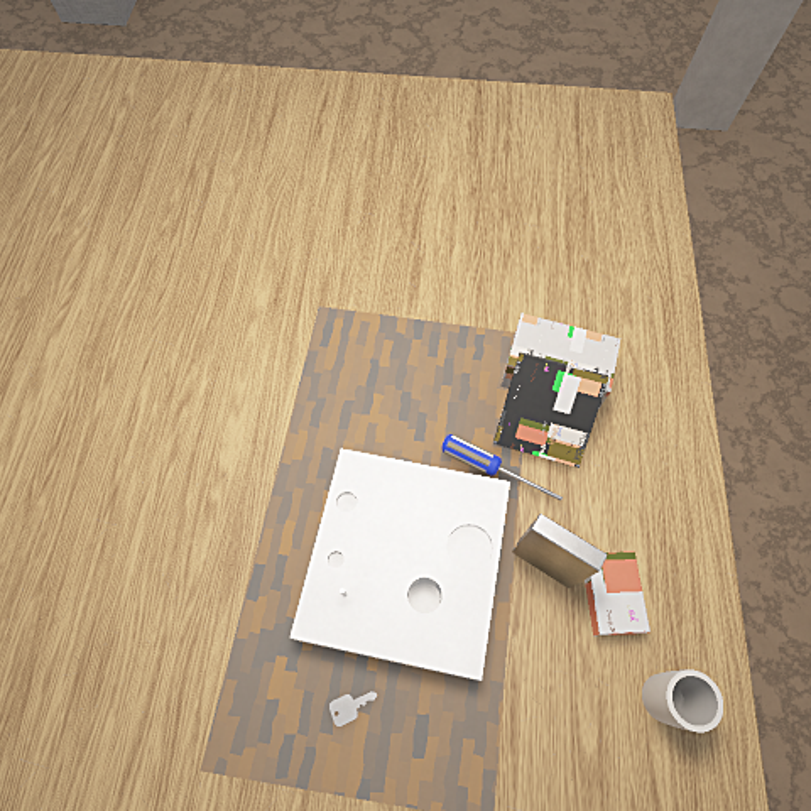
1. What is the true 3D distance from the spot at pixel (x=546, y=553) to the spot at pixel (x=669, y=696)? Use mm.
145
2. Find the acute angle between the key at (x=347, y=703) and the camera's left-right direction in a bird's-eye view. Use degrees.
23
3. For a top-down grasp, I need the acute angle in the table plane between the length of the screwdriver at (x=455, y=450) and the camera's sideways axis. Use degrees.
28
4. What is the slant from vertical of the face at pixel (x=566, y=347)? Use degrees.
90
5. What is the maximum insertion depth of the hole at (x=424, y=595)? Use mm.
28
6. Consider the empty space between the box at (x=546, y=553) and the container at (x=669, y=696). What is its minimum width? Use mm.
100
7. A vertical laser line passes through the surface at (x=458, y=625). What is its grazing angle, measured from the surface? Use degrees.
90
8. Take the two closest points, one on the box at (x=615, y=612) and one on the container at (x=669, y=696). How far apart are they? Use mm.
34
